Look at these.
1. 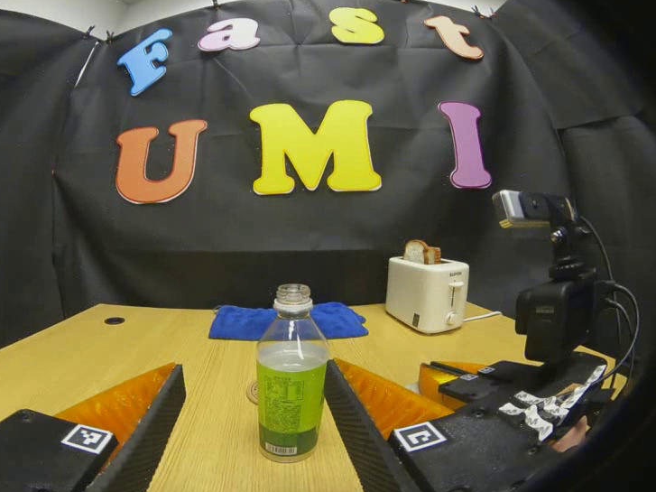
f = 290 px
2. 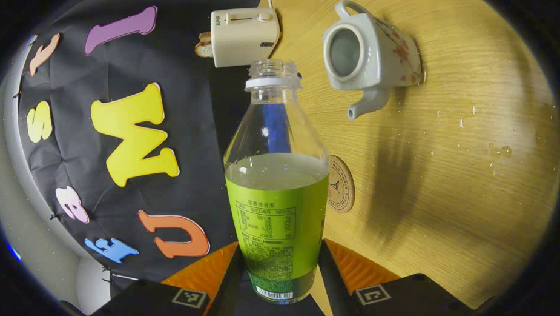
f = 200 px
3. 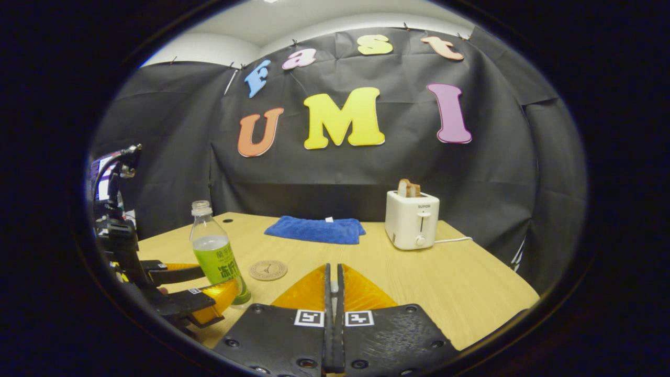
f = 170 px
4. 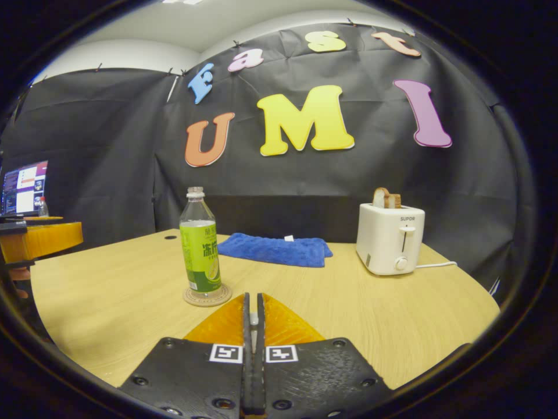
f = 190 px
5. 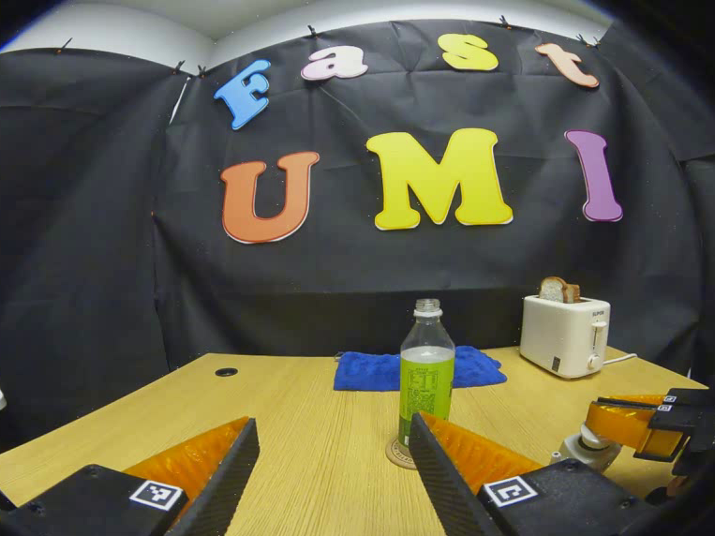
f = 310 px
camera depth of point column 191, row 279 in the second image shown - 8 centimetres.
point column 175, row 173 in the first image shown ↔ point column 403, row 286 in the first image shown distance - 65 centimetres.
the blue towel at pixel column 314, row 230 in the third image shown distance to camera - 62 centimetres.
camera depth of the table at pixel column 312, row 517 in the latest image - 17 centimetres.
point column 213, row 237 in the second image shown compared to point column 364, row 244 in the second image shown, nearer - Point column 364, row 244 in the second image shown.
